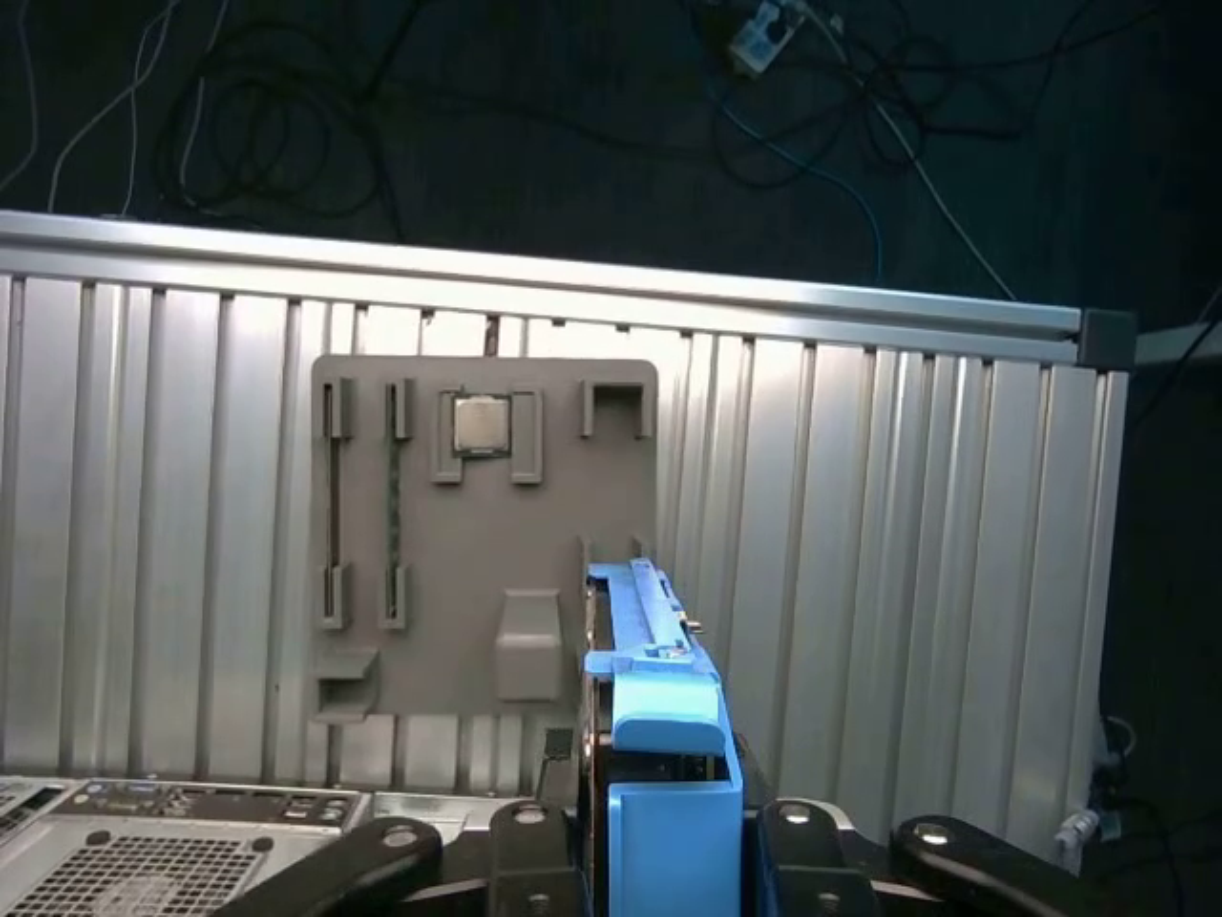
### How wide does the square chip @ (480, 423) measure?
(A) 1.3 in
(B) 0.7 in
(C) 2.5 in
(A)

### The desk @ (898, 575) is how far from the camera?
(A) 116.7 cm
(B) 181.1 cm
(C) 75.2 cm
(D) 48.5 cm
(D)

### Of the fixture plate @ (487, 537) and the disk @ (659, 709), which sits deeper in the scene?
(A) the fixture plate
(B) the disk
(A)

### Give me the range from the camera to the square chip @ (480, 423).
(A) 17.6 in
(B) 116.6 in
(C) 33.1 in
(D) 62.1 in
(A)

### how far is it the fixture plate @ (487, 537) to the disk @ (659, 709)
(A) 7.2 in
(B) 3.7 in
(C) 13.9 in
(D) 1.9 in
(C)

